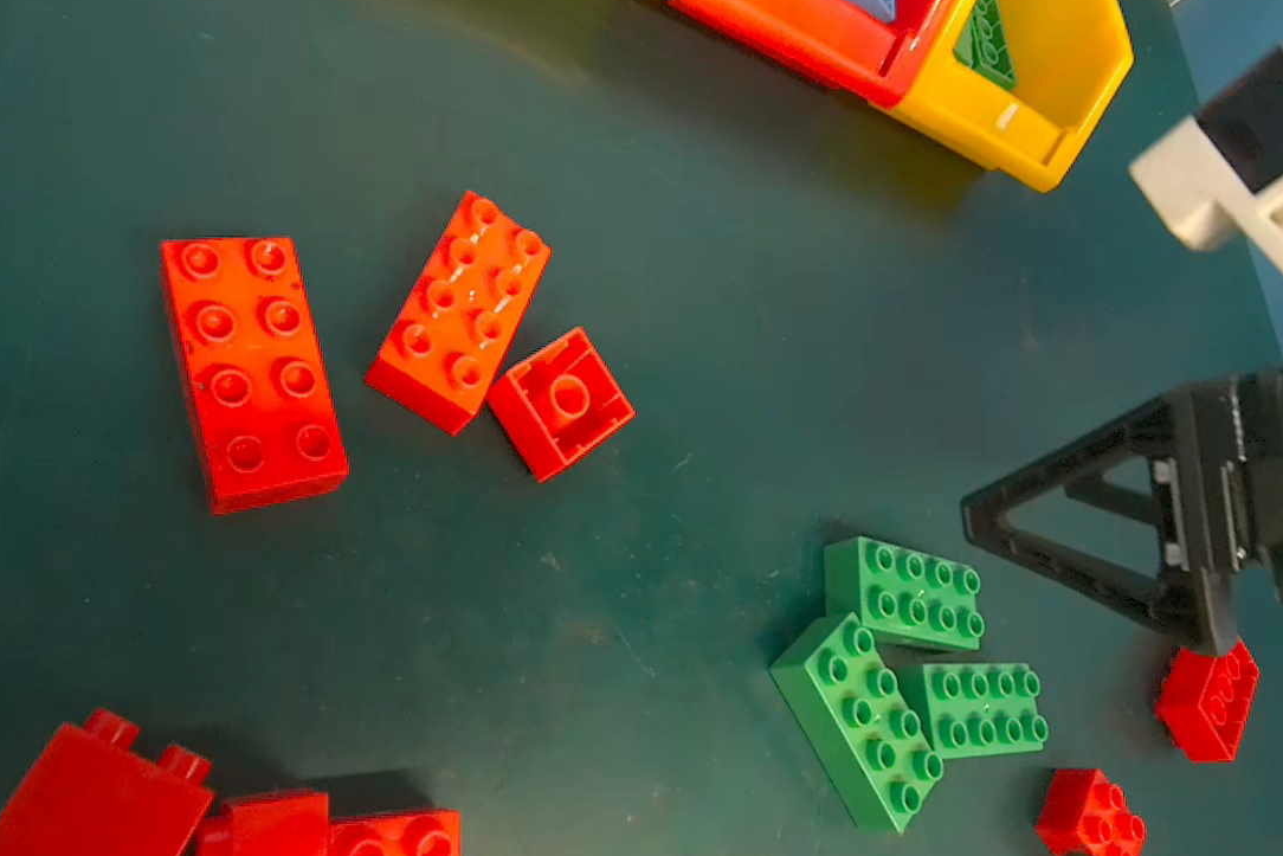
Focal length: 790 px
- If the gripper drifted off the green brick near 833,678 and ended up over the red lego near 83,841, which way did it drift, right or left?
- left
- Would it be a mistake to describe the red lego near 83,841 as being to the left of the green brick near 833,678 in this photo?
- no
